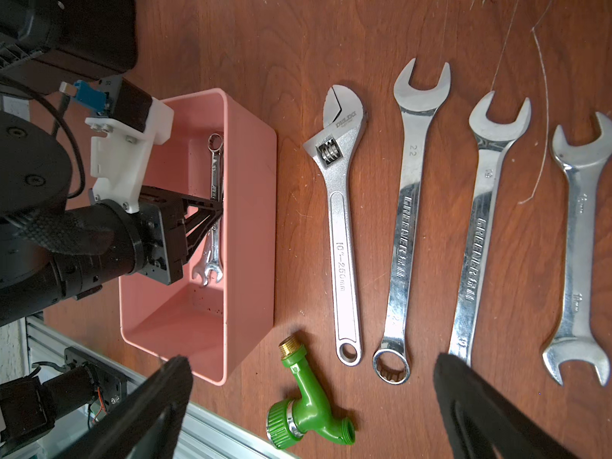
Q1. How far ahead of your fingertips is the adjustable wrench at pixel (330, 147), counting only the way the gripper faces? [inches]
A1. Roughly 7.0 inches.

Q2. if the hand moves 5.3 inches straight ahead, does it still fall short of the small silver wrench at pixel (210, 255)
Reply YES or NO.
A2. YES.

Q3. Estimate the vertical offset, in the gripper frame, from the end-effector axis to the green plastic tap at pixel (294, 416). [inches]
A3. Down by 7.3 inches.

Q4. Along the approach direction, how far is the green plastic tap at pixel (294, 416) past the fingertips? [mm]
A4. Roughly 88 millimeters.

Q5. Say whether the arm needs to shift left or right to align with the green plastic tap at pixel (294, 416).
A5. Left.

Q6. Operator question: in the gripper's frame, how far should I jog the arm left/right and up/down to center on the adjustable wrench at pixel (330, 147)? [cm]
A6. Right by 1.0 centimeters, up by 4.3 centimeters.

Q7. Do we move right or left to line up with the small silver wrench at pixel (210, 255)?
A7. Left.

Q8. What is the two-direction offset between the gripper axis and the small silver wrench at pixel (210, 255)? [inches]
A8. Left by 5.4 inches, down by 3.4 inches.

